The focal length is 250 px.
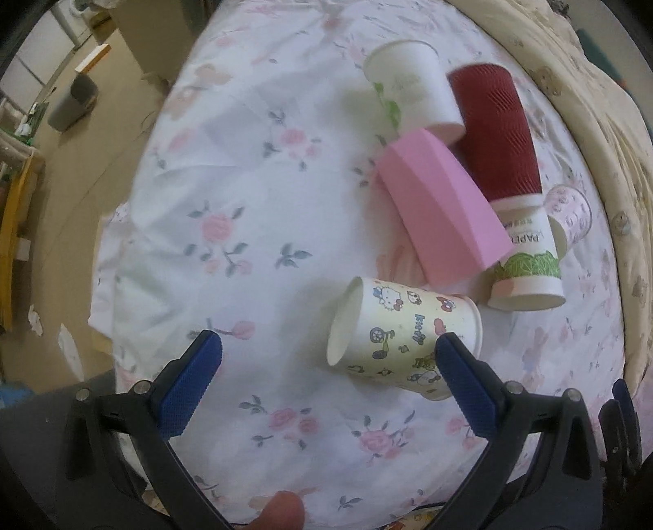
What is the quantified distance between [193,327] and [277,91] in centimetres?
18.2

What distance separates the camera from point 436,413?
0.166 meters

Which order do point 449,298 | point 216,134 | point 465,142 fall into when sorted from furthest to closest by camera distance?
1. point 465,142
2. point 216,134
3. point 449,298

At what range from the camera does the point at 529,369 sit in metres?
0.181

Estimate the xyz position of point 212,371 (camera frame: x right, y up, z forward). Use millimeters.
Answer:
(-52, -49, 96)

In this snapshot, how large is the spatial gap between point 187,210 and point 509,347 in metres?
0.292

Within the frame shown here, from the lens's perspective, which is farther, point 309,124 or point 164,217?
point 309,124

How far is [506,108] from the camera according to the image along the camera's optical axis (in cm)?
13.9

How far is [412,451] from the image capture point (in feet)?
0.511

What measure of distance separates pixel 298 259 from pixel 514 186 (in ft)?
0.577

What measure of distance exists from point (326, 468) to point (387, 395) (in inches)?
2.92

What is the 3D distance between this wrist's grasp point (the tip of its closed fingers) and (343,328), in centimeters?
1.1

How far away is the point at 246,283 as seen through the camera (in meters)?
0.149

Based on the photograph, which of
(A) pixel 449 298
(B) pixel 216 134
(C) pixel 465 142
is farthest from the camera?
(C) pixel 465 142

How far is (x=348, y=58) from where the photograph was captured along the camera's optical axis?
18.3 cm

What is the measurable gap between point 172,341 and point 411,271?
6.67 inches

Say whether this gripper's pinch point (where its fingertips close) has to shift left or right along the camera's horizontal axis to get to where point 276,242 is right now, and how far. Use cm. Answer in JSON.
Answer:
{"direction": "left", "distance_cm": 3.3}

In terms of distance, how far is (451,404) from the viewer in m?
0.170

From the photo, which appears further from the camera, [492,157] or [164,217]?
[492,157]

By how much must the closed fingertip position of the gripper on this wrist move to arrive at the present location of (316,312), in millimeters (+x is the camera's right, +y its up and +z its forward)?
(-7, 2, 28)

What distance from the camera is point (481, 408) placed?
0.202ft

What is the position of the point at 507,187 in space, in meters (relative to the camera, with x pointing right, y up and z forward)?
(0.141, 0.058, 0.155)

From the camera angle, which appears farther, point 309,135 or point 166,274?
point 309,135

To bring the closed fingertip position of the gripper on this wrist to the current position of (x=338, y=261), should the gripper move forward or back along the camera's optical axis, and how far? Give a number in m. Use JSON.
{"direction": "forward", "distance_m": 0.036}

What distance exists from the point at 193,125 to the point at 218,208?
6.7 centimetres

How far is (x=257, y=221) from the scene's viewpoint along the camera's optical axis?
0.159m

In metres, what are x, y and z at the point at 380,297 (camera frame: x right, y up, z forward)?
(0.024, -0.017, 0.115)
